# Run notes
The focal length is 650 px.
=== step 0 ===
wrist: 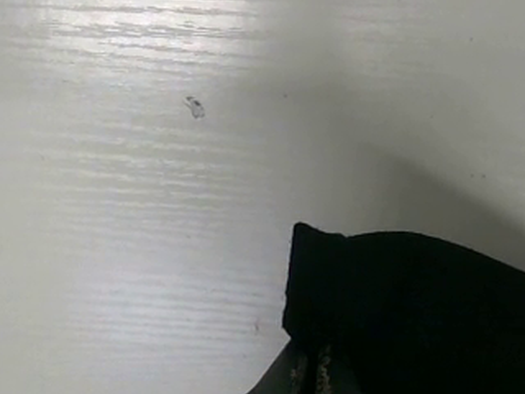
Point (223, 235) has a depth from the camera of 23 centimeters.
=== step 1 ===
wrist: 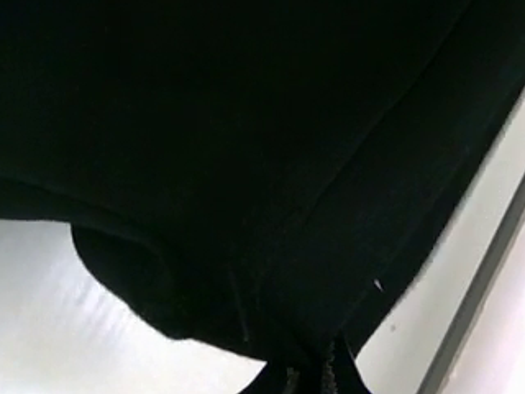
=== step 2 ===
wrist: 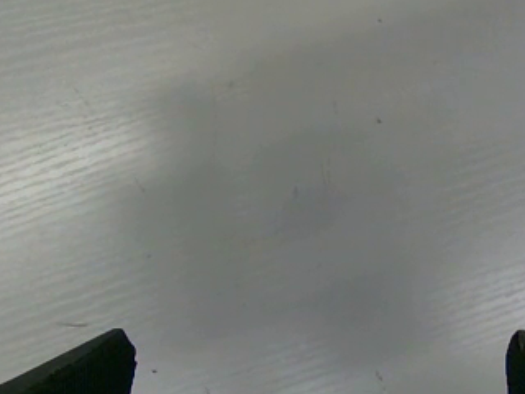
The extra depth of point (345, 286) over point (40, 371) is 19 centimeters.
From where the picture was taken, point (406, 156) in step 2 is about 30 centimeters away.
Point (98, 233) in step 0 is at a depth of 23 centimeters.
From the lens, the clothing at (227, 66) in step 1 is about 23 centimeters away.
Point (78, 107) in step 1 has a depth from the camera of 22 centimeters.
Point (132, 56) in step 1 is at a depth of 23 centimeters.
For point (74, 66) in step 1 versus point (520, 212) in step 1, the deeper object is point (520, 212) in step 1.
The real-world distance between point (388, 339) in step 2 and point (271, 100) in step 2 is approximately 13 centimeters.
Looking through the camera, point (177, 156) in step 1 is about 22 centimeters away.
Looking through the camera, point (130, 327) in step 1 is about 27 centimeters away.
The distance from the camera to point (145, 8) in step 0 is 20 centimeters.
